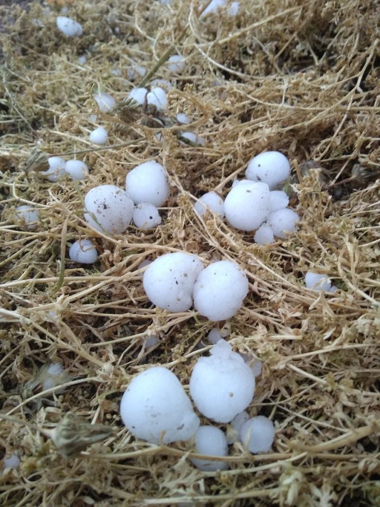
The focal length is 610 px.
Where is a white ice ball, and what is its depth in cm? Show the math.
Location: (221, 383)
Edges: (220, 422), (223, 339)
Span in pixels = √((223 − 220)² + (422 − 339)²) = 83 px
True span ≈ 4.0 cm
Distance from the camera = focal length × true span ÷ span in pixels = 610 × 4.0 ÷ 83 = 29.4 cm
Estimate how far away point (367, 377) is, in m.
0.310
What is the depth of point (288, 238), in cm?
36.1
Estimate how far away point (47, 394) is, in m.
0.328
